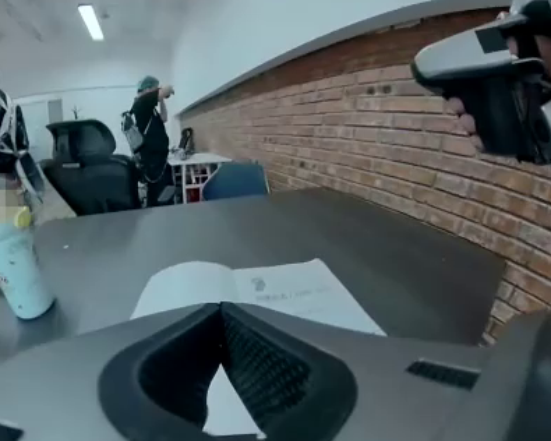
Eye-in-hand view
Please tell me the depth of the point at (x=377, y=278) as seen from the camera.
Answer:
roughly 17.3 inches
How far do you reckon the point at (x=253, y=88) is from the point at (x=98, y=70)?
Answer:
roughly 166.5 inches
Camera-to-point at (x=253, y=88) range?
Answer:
roughly 59.2 inches
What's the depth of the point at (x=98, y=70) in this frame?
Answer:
roughly 109.4 inches
